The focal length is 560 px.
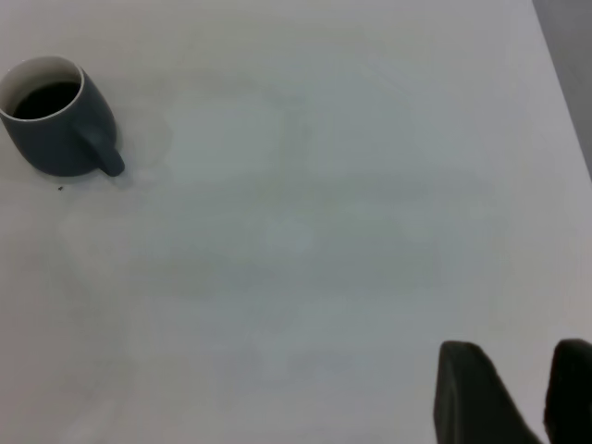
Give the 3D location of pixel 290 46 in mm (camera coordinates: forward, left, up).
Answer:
(645, 0, 206)

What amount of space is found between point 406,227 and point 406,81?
181mm

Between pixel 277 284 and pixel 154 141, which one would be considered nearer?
pixel 277 284

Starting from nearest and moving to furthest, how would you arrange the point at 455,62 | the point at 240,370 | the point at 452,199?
the point at 240,370
the point at 452,199
the point at 455,62

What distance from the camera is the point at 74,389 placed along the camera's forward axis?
0.466m

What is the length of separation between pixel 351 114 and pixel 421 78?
0.094 metres

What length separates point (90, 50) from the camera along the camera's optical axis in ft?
2.107

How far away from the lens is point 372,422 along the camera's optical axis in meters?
0.454

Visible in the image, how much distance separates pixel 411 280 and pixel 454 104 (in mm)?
215

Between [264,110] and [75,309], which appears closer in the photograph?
[75,309]

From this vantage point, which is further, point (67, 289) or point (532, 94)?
point (532, 94)

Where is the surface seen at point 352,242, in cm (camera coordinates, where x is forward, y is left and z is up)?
(52.9, -5.8, -1.5)

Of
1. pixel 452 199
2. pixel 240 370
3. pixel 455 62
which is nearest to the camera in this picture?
pixel 240 370

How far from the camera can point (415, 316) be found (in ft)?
1.625

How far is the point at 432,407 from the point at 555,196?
0.245m

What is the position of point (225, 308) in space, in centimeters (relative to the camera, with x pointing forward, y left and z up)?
(49.9, 5.8, -7.3)

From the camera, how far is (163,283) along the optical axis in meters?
0.510

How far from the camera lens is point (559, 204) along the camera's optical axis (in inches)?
21.60

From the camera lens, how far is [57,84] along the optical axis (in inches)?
22.21

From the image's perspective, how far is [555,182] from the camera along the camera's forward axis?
22.07 inches

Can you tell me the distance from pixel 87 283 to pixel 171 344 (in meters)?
0.099

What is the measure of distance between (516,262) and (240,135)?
29.8 centimetres

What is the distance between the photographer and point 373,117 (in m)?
0.599
